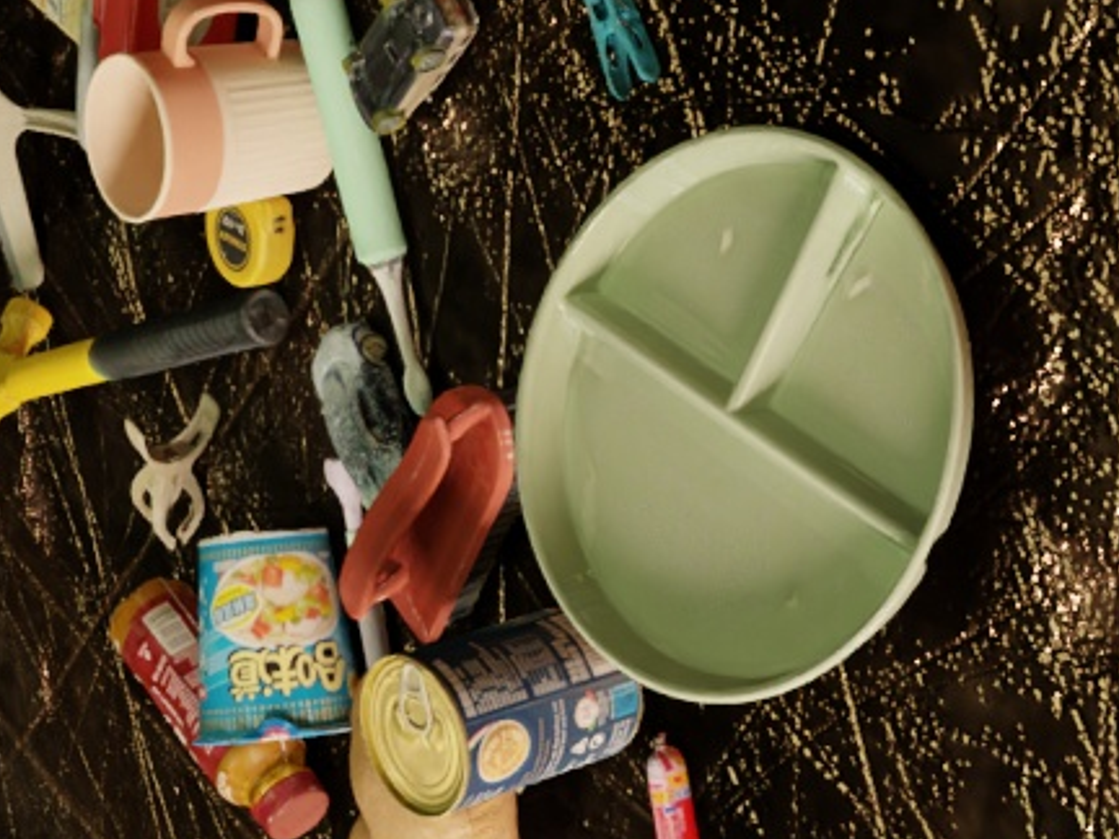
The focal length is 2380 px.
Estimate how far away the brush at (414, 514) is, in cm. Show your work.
Opposite edges: (475, 386), (359, 619)
Physical size parallel to the image plane ≈ 12.5 cm
Size in the image = sqrt((475 - 359)^2 + (619 - 386)^2) = 260 px
Distance = focal length * physical size / size in the image = 2380 * 12.5 / 260 = 114.4 cm
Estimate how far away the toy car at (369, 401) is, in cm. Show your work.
Opposite edges: (330, 327), (392, 473)
Physical size parallel to the image plane ≈ 8.1 cm
Size in the image = sqrt((392 - 330)^2 + (473 - 327)^2) = 159 px
Distance = focal length * physical size / size in the image = 2380 * 8.1 / 159 = 121.2 cm
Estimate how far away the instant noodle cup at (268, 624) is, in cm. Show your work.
Opposite edges: (277, 530), (277, 737)
Physical size parallel to the image plane ≈ 11.1 cm
Size in the image = 737 - 530 = 207 px
Distance = focal length * physical size / size in the image = 2380 * 11.1 / 207 = 127.6 cm
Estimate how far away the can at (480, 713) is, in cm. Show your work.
Opposite edges: (356, 750), (620, 670)
Physical size parallel to the image plane ≈ 12.7 cm
Size in the image = sqrt((620 - 356)^2 + (750 - 670)^2) = 276 px
Distance = focal length * physical size / size in the image = 2380 * 12.7 / 276 = 109.5 cm
